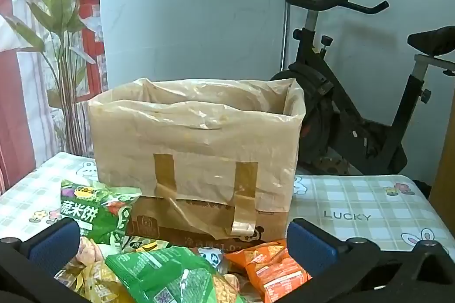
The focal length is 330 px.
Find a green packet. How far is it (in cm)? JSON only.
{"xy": [100, 210], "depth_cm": 43.2}
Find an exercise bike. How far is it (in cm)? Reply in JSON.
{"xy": [369, 145], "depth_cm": 118.6}
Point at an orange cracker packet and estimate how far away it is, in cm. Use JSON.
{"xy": [274, 274], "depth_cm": 34.7}
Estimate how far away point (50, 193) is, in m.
0.663
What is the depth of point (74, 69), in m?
0.928
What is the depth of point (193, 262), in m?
0.304
